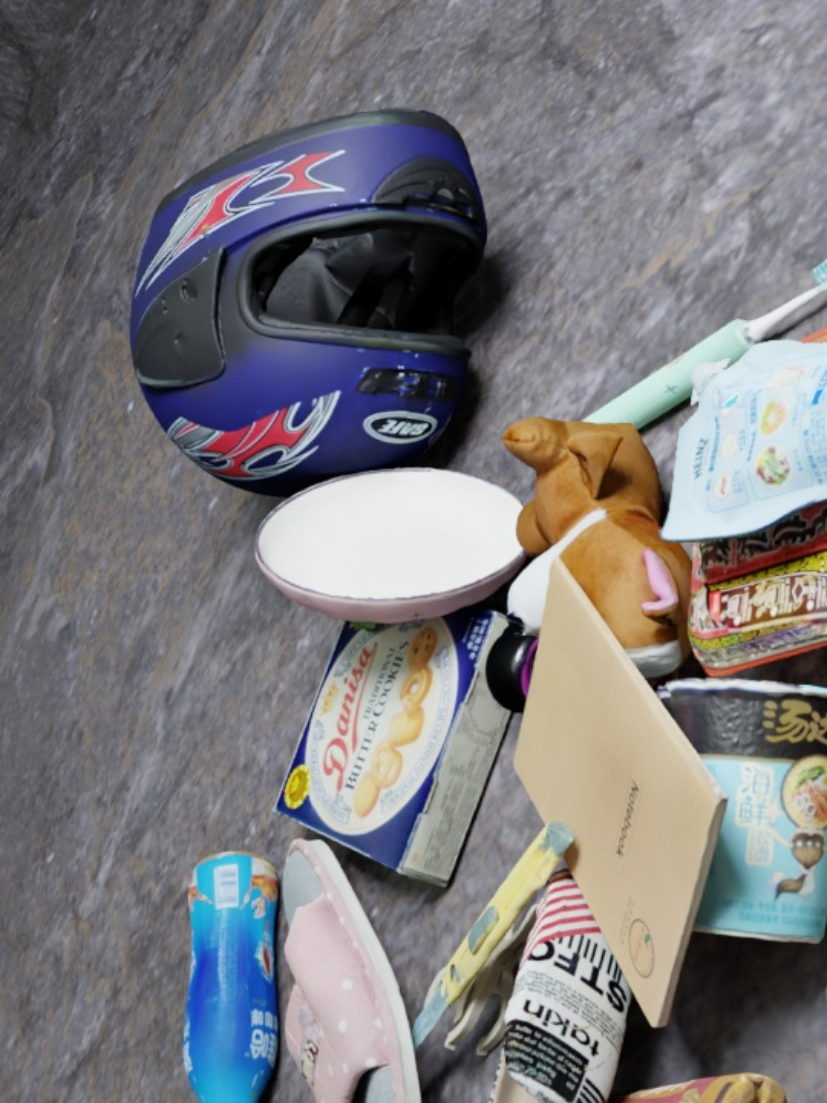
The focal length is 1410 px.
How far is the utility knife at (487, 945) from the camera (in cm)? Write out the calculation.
Opposite edges: (564, 825), (413, 1040)
True size across the line of sight ≈ 15.0 cm
Apparent size = √((564 − 413)² + (1040 − 825)²) = 263 px
Distance from the camera = focal length × true size / apparent size = 1410 × 15.0 / 263 = 80.4 cm
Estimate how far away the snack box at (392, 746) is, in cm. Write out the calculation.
Opposite edges: (477, 608), (383, 867)
True size across the line of sight ≈ 19.4 cm
Apparent size = √((477 − 383)² + (867 − 608)²) = 276 px
Distance from the camera = focal length × true size / apparent size = 1410 × 19.4 / 276 = 99.1 cm
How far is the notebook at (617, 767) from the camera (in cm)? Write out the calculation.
Opposite edges: (558, 564), (658, 1027)
True size across the line of sight ≈ 24.5 cm
Apparent size = √((658 − 558)² + (1027 − 564)²) = 474 px
Distance from the camera = focal length × true size / apparent size = 1410 × 24.5 / 474 = 72.9 cm
